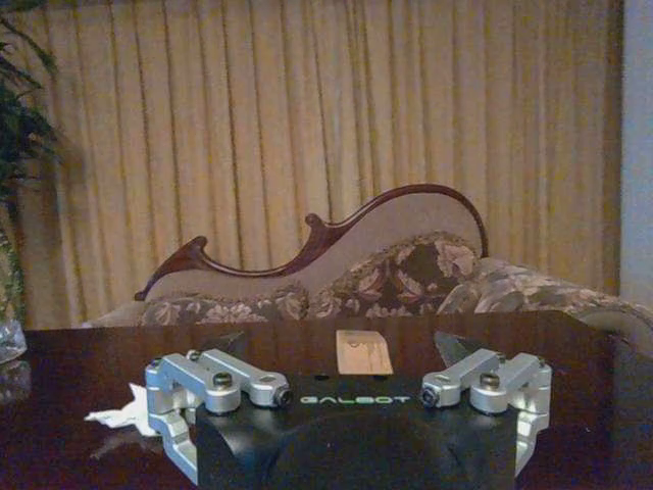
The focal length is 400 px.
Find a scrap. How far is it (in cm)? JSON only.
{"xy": [364, 352], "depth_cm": 47.8}
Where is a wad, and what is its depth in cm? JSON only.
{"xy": [124, 412], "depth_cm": 41.6}
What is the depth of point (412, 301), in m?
1.59
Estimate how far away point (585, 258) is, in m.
2.38
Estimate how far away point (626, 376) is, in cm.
46.4
